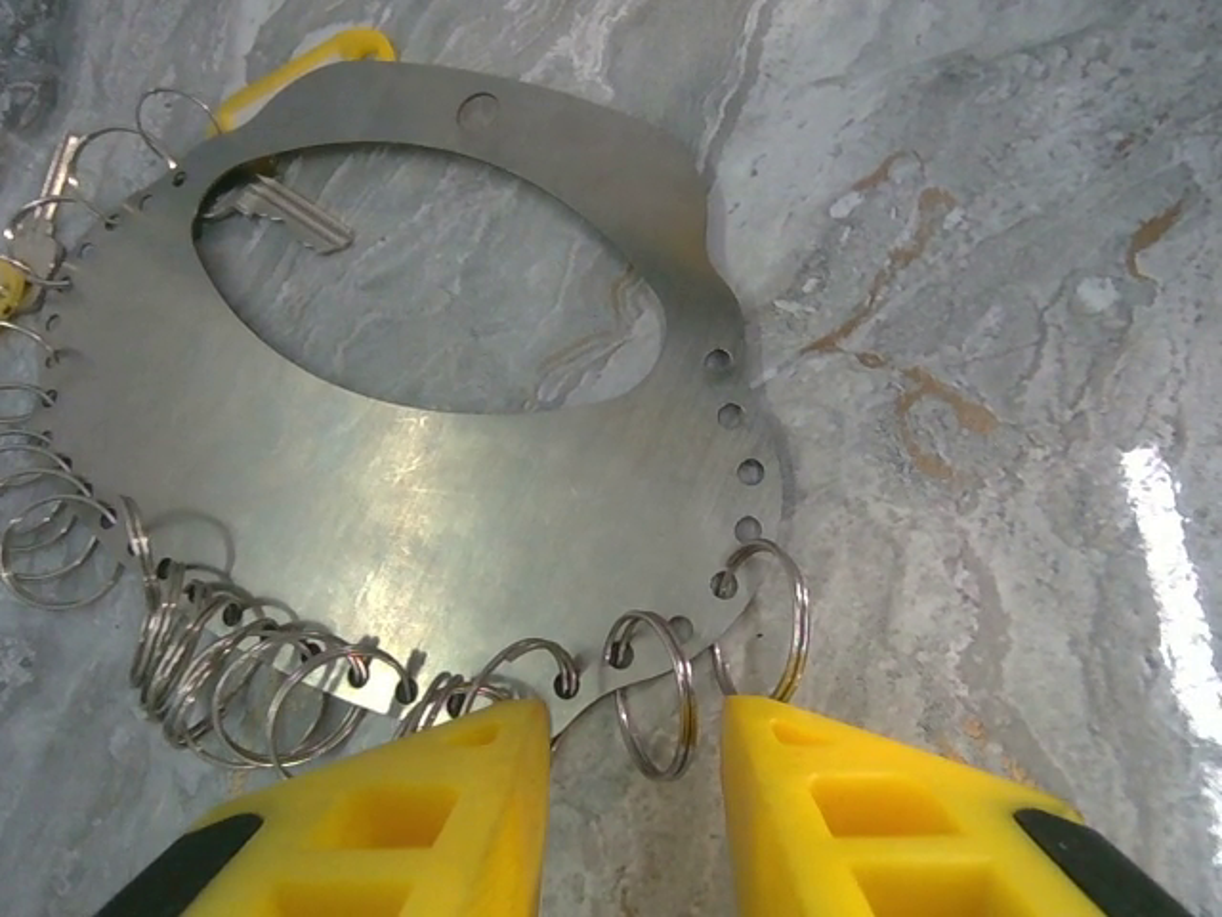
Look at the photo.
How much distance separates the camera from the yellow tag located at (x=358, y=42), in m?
0.171 m
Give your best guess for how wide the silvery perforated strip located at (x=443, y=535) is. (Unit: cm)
11.1 cm
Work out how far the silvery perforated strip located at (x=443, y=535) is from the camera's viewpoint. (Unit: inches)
5.1 in
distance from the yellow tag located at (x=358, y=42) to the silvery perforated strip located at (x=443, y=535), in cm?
12.1 cm
